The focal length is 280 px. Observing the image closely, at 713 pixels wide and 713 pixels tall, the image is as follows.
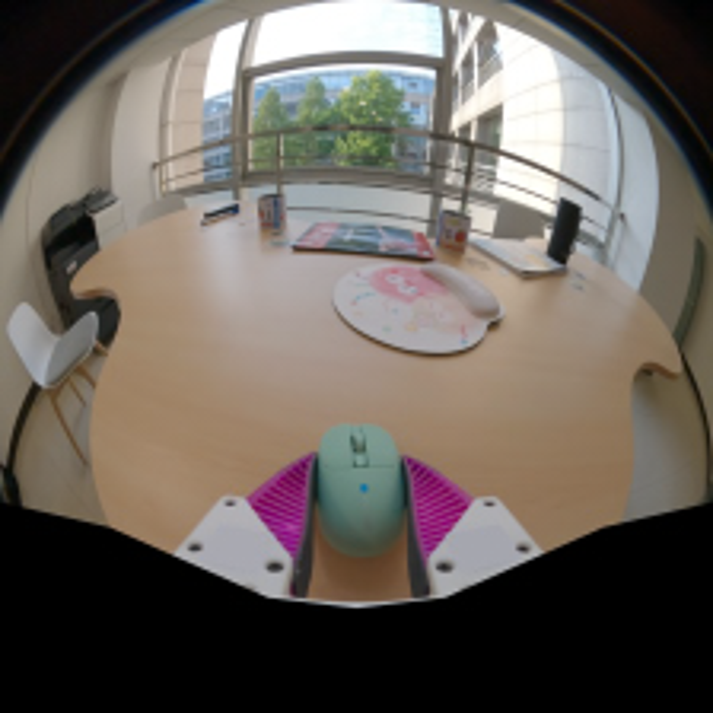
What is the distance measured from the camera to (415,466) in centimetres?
13.7

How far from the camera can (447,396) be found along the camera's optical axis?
0.259m

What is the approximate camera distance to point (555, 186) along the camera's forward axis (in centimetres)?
132.0

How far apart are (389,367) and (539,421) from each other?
171mm

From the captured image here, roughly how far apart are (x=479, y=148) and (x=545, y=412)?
1829 millimetres

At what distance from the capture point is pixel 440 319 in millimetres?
348

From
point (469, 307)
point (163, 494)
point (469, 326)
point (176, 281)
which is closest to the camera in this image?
point (163, 494)

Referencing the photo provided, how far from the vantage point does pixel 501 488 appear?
18.5 cm

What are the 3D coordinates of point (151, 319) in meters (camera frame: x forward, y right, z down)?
(0.333, -0.311, -0.054)

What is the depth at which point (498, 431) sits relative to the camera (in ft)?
0.748

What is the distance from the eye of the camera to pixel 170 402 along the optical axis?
0.230 meters

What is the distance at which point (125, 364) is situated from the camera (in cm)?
26.1

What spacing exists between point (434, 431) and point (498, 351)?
6.07 inches

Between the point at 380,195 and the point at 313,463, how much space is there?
197.3 cm

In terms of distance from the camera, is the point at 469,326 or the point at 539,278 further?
the point at 539,278

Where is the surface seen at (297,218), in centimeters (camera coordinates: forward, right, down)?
(190.2, -45.1, -104.3)

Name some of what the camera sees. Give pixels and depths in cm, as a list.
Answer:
- mouse [358,488]: 12.6 cm
- large round wooden table [224,367]: 27.1 cm
